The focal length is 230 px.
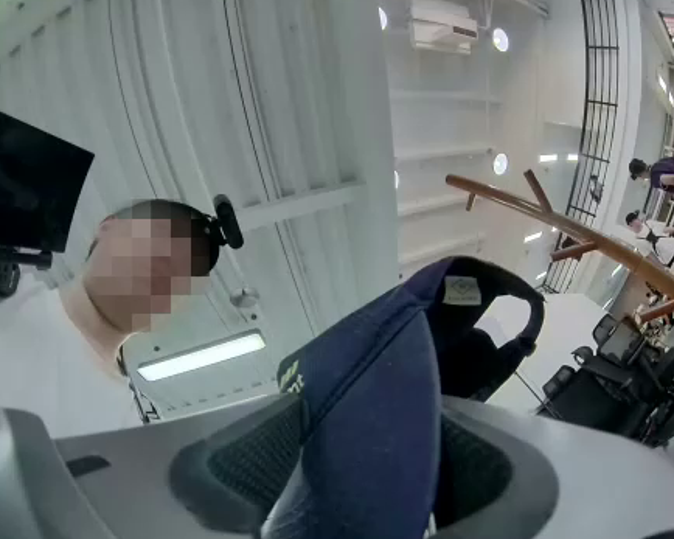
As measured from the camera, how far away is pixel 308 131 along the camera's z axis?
153.8cm

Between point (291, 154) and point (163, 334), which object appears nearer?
point (291, 154)

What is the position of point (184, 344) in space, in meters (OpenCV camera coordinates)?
(-1.569, 0.741, 2.107)

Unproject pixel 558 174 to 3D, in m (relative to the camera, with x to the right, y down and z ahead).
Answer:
(6.073, -2.735, 4.673)

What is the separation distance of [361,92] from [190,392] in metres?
3.472

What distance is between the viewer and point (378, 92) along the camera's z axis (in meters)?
1.314

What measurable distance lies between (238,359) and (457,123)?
642.8 cm

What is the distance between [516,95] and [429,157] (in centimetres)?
310.1

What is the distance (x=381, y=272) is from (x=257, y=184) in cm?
124.6

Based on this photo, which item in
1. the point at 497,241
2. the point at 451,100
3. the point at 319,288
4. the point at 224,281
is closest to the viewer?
the point at 224,281

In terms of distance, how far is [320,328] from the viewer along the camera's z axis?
250.5 centimetres

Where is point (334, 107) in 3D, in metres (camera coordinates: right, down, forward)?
(-0.031, -1.155, 1.496)

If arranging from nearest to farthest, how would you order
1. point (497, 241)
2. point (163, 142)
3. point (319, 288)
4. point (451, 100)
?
point (163, 142) → point (319, 288) → point (451, 100) → point (497, 241)

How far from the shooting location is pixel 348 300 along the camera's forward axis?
2429 millimetres

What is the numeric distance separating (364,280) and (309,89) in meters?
1.672

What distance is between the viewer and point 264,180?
1621mm

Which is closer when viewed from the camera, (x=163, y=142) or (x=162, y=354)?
(x=163, y=142)

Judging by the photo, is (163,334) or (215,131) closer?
(215,131)

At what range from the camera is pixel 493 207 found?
571.7 centimetres

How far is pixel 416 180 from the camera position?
5.258 meters

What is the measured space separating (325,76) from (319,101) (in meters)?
0.183

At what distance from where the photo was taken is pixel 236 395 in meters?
2.670

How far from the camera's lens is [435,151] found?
16.383 ft
